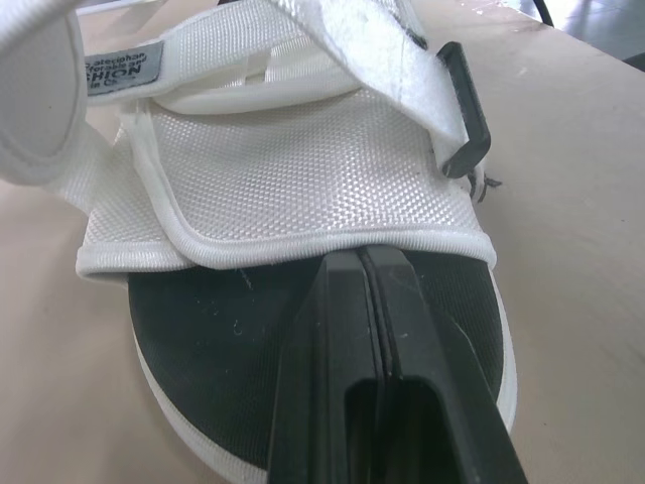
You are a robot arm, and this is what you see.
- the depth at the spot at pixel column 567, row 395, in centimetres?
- The depth is 9.1 centimetres.
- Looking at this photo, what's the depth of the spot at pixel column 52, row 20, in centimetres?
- The camera is 7.2 centimetres from the spot at pixel column 52, row 20.
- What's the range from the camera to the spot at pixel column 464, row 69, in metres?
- Close to 0.102 metres.
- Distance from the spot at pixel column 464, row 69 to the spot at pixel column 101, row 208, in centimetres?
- Best guess: 11.0 centimetres.
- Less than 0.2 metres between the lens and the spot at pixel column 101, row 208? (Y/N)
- Y.
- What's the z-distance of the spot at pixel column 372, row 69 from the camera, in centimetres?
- I'd estimate 8.6 centimetres.
